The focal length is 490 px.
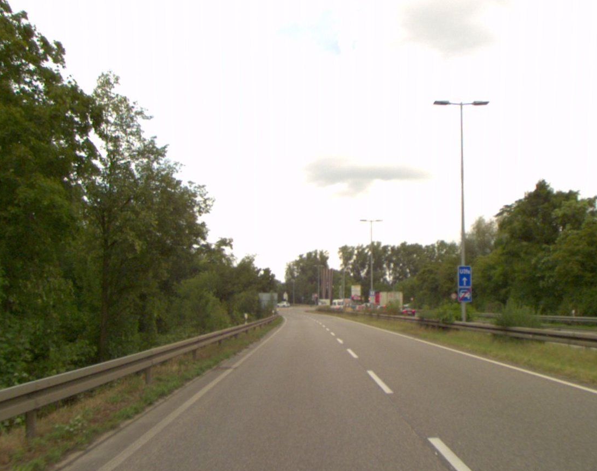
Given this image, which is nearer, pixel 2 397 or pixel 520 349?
pixel 2 397

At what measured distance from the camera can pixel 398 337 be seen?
21.9 meters

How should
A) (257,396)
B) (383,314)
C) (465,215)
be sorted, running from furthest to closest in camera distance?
(383,314) > (465,215) > (257,396)

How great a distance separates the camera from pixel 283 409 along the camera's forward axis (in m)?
7.76

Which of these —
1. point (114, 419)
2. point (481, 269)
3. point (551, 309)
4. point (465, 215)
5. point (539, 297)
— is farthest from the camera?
point (481, 269)

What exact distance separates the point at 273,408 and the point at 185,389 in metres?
2.62

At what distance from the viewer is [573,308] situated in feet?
138

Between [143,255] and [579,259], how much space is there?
37.9 meters

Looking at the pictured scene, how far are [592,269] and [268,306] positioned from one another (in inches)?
1668

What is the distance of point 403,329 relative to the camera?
26685mm

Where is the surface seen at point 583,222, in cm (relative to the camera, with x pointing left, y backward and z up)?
(-2601, -4517, 102)

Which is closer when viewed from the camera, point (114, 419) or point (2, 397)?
point (114, 419)

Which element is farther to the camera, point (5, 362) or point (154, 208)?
point (154, 208)

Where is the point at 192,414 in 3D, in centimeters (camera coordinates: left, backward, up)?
(170, -765, -288)

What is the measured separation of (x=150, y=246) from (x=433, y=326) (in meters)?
14.8

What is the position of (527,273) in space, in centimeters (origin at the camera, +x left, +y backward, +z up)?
(-2285, -4877, -388)

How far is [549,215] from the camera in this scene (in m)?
53.0

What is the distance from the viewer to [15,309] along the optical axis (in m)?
12.3

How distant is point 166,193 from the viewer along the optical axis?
55.2 ft

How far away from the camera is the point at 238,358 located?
15.9 m

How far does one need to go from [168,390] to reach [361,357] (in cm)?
695

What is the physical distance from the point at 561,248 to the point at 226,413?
44753 millimetres

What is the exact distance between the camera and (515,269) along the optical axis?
60.1 metres
